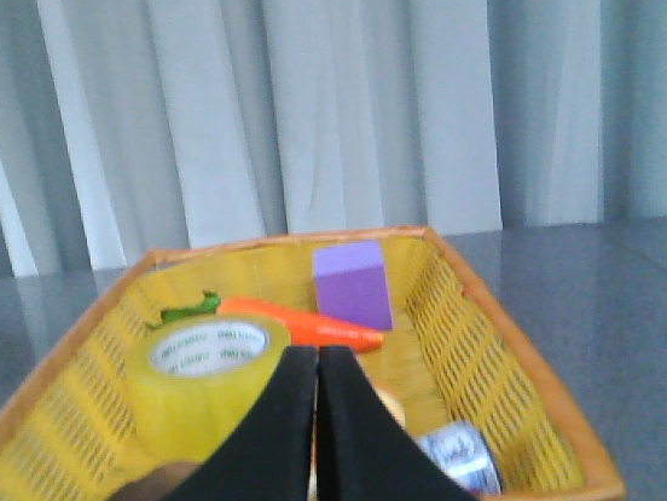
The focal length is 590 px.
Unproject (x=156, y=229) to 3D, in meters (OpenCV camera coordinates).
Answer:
(-0.234, -0.028, 0.780)

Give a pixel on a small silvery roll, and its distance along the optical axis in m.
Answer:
(459, 453), 0.277 m

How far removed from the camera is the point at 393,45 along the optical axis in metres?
0.71

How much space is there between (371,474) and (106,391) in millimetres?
361

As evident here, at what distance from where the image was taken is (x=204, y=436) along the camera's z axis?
354mm

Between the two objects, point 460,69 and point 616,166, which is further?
point 616,166

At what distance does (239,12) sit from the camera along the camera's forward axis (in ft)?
2.27

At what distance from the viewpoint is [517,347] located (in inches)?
13.27

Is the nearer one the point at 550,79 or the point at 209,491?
the point at 209,491

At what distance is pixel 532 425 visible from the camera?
0.29 metres

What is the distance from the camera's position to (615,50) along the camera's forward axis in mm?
729

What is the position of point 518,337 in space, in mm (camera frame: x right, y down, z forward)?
(106, 49, 345)

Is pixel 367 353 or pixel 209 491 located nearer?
pixel 209 491

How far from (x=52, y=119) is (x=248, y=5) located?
0.28 metres

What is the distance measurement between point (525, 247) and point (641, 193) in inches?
7.68

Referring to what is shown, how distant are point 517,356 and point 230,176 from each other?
491 mm

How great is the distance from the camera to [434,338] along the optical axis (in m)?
0.45

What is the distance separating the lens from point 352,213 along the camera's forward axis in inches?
29.98
